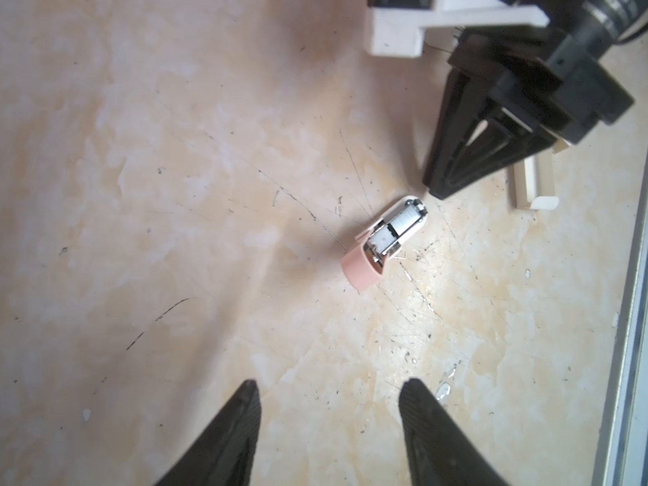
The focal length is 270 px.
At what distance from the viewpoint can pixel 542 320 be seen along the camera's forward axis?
24.1 cm

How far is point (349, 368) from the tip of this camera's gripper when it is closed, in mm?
123

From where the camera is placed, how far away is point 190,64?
0.712 feet

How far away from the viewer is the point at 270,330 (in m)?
0.20

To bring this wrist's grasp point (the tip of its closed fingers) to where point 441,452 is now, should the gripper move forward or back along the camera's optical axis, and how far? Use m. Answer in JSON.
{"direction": "back", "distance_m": 0.030}

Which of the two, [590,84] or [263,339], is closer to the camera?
[590,84]

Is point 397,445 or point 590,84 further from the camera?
point 397,445

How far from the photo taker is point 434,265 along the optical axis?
231 mm

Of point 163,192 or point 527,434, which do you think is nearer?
point 163,192

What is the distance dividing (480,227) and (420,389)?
19.8 centimetres

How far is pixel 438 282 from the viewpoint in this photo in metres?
0.23

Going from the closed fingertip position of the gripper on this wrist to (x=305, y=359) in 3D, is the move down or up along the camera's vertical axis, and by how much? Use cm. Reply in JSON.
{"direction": "down", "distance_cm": 3.1}

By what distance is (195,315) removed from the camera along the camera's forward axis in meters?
0.20

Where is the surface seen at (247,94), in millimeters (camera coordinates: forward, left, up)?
(222, 61, 112)

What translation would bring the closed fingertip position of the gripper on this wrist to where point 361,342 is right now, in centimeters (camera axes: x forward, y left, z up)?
(11.9, -2.8, -2.2)

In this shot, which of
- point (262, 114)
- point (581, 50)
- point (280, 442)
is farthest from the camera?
point (262, 114)

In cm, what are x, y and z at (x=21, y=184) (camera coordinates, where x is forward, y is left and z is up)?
(19.0, 20.3, 3.7)

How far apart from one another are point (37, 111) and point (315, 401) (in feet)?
0.90

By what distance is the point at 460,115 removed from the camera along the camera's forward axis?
178mm

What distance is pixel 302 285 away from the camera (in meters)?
0.21

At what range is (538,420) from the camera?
0.23m

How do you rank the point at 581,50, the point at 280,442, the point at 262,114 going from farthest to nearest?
the point at 262,114
the point at 280,442
the point at 581,50

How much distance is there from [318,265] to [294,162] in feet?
0.26

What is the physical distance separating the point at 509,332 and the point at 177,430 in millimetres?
267

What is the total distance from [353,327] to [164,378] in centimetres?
13.5

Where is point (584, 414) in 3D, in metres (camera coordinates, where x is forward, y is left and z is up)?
(0.237, -0.230, -0.142)

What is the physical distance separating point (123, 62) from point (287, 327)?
8.76 inches
